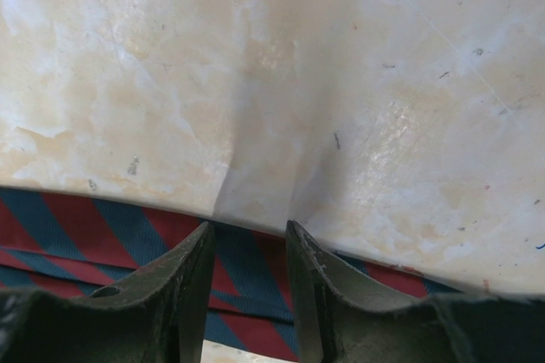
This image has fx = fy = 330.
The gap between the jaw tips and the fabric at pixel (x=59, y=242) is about 9.8 centimetres.
